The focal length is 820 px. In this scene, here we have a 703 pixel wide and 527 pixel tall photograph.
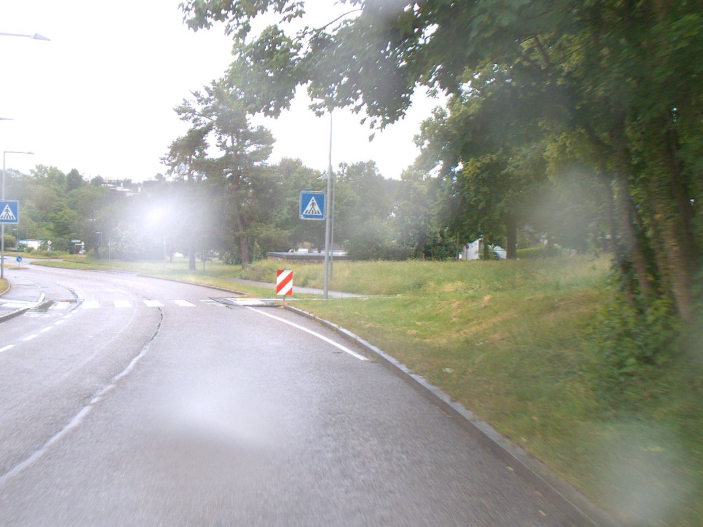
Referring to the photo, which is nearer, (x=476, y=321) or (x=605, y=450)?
(x=605, y=450)

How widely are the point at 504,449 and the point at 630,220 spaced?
177 inches

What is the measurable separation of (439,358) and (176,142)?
70188mm

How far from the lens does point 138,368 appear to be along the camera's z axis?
10957mm

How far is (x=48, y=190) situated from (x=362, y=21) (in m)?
25.2

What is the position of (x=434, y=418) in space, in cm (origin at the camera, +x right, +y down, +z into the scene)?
(78, 140, 788)

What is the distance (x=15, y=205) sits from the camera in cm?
2963

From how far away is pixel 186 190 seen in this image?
250 feet

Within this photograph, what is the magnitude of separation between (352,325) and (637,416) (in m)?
9.72

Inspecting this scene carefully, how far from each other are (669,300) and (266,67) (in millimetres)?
6403

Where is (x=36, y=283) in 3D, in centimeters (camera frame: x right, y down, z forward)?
(-1166, 72, 2994)

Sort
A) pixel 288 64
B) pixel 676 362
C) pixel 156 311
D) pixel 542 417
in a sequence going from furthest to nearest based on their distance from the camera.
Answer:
pixel 156 311 → pixel 288 64 → pixel 676 362 → pixel 542 417

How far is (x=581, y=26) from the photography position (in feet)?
25.3

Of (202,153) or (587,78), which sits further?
(202,153)

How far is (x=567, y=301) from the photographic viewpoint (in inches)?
618

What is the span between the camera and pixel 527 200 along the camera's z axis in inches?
1569

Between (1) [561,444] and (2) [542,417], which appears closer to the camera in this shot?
(1) [561,444]

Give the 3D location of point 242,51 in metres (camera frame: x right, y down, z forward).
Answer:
(-1.62, -3.01, 12.20)

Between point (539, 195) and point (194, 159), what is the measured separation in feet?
151

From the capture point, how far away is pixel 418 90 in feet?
35.5

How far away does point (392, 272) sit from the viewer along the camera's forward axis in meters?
36.3

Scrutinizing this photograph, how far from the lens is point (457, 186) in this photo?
166 feet

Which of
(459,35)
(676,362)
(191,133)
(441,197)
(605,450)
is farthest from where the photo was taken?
(191,133)
